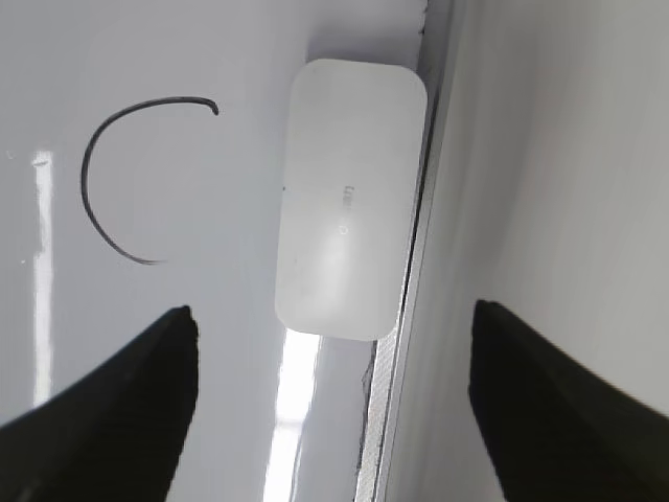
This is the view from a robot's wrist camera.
Which would the camera see as farther away: the surface at (550, 321) or the surface at (608, 465)?
Answer:
the surface at (550, 321)
Let me know the depth of the surface at (330, 446). In millimetres, please.
Answer:
about 310 mm
Estimate the true distance between the surface at (267, 253) and the surface at (152, 162). In millimetres, please.
Answer:
about 81 mm
Give the depth of the surface at (152, 162) relative to the camera. In millimetres, please.
Answer:
about 287 mm
